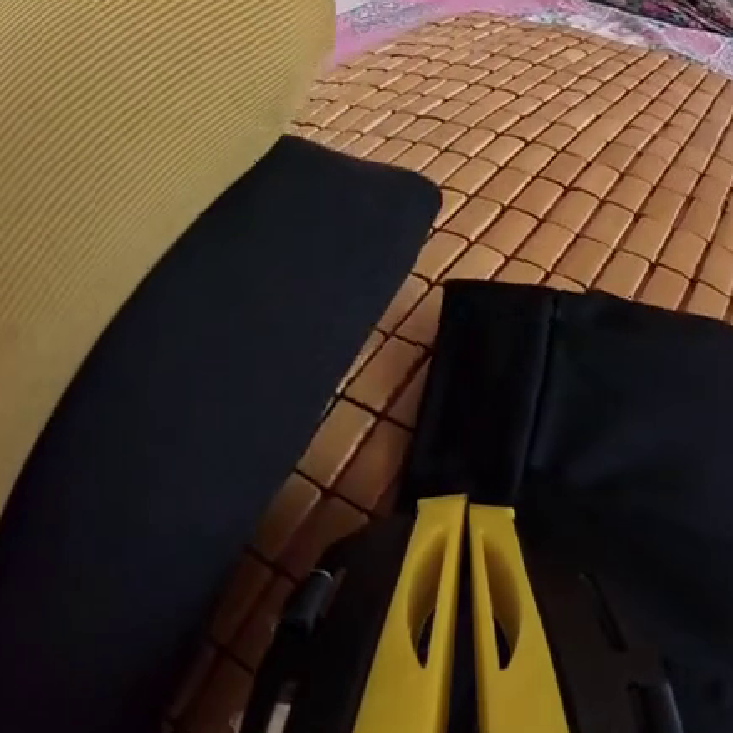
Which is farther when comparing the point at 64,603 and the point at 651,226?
the point at 651,226

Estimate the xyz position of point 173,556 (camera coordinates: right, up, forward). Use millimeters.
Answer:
(-40, -35, 86)

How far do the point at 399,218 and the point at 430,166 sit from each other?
0.644ft

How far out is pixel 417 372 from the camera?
193mm

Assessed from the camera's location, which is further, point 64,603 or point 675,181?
point 675,181

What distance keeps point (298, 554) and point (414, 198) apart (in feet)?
0.402

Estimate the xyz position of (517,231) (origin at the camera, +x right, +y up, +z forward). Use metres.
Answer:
(0.073, 0.071, 0.232)

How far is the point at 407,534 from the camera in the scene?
10.0cm

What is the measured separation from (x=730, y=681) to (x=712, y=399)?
0.106 meters

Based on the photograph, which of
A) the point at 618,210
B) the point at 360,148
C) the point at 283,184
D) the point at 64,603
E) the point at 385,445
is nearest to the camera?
the point at 64,603

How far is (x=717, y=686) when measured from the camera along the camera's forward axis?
95 millimetres

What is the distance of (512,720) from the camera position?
0.054m

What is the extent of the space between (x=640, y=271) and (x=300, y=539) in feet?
0.634

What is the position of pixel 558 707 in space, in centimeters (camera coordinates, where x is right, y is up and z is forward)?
(2.8, -5.1, 5.4)

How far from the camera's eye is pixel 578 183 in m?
0.249

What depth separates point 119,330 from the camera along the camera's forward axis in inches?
3.18

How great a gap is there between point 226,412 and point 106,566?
1.49 inches

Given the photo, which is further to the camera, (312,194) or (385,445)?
(385,445)

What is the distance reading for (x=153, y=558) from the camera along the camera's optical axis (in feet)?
0.276

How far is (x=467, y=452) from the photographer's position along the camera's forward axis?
0.164 metres

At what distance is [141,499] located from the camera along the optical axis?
0.083m

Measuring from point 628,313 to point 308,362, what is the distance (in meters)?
0.144

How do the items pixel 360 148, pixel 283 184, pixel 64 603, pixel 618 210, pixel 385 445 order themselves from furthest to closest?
pixel 360 148 → pixel 618 210 → pixel 385 445 → pixel 283 184 → pixel 64 603
